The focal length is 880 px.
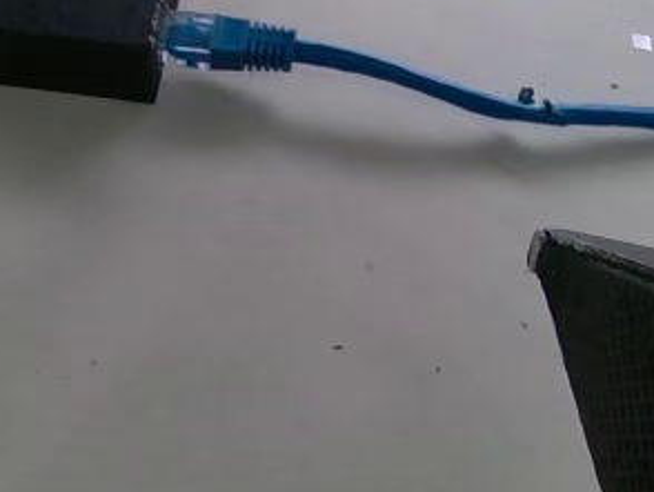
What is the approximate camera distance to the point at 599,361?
9.6 centimetres

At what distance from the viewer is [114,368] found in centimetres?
16.7

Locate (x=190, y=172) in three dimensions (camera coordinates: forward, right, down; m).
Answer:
(0.201, -0.032, -0.017)

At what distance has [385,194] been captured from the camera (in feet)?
0.668

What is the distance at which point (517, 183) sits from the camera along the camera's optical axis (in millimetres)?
209

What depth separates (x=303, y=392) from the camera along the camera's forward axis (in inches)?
6.69

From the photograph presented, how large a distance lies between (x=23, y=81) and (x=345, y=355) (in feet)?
0.332

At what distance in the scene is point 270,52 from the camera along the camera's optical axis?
20.3 centimetres

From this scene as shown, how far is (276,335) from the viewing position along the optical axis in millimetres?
178

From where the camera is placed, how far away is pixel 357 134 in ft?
0.694

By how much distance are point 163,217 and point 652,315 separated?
12.7cm

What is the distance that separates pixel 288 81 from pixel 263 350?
75 mm

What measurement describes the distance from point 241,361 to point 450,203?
6.2 centimetres

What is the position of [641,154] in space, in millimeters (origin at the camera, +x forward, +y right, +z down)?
(220, 72, -22)

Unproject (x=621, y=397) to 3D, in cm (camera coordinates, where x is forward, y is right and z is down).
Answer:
(9.1, 2.8, 1.4)

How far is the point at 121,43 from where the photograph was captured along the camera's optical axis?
7.53 inches
